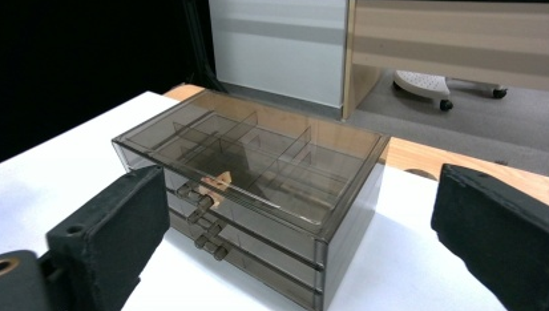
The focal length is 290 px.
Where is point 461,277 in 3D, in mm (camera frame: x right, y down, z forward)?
(165, 107, 252)

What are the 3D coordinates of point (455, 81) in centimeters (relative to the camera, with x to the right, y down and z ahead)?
(116.7, -47.7, 185.2)

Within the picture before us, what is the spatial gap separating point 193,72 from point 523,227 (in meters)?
1.618

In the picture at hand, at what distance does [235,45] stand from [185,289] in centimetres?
160.3

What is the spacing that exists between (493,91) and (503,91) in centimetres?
4.6

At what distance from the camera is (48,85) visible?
37.60 inches

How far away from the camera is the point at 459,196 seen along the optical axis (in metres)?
0.083

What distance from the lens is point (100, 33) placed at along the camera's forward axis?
1063 mm

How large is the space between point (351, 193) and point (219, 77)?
1.804 m

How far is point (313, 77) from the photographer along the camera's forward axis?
153.5 cm

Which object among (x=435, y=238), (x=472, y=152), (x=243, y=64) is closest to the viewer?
(x=435, y=238)

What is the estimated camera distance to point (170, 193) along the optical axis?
0.885 ft

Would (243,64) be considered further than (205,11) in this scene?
Yes

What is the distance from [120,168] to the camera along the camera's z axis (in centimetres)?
41.7

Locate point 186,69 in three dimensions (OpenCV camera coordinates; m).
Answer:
(-0.463, -0.453, 1.522)

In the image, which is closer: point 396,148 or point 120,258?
point 120,258

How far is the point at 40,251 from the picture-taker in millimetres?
310

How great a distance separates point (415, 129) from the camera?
1485 millimetres

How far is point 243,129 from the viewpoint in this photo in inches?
13.93

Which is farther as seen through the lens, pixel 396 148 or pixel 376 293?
pixel 396 148

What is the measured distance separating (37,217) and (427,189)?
47.2 centimetres

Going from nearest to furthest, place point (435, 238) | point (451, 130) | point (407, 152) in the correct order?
point (435, 238), point (407, 152), point (451, 130)

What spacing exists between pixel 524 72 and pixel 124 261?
1.450m
